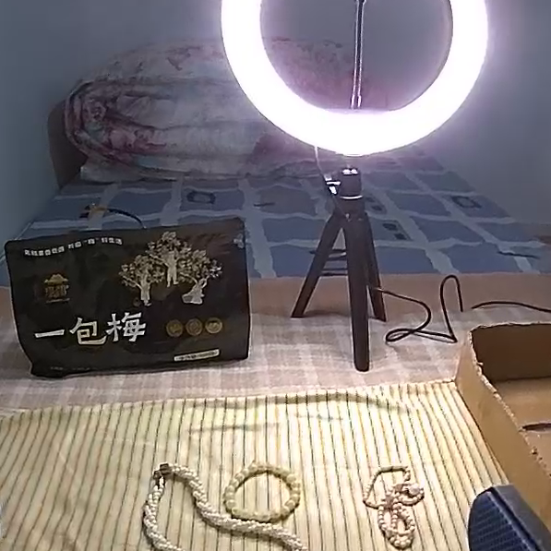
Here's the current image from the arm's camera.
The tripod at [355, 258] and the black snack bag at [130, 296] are 0.228m apart.
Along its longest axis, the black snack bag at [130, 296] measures 0.231m.
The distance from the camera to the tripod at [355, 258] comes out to 0.567m.
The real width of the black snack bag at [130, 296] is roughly 0.140m.
